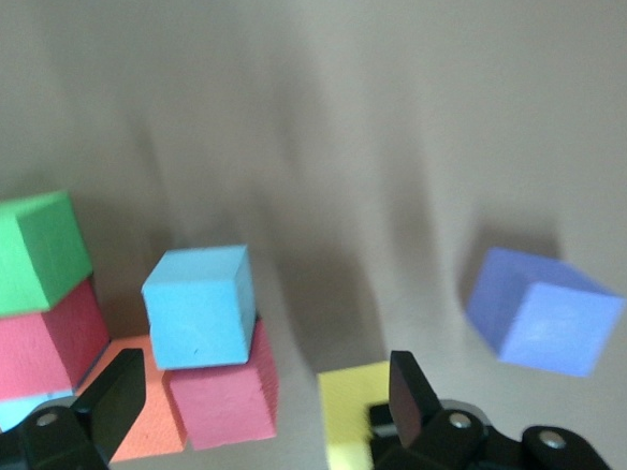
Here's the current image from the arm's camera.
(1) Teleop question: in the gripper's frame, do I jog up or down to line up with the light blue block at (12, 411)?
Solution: It's down.
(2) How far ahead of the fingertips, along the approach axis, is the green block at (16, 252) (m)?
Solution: Approx. 0.085 meters.
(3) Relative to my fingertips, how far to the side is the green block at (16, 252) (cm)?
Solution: Best guess: 15.5 centimeters left.
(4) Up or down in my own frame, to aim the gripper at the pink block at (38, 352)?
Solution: The gripper should go down.
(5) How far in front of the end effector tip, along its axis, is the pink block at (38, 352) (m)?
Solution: About 0.099 meters.
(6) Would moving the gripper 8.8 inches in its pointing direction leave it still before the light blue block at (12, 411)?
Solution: no
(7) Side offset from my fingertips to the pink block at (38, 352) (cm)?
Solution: Something like 15.5 centimeters left.
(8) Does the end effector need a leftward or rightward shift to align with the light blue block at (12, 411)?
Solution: The light blue block at (12, 411)? left.
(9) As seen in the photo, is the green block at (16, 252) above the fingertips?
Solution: Yes.
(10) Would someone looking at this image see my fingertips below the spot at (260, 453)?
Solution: No.
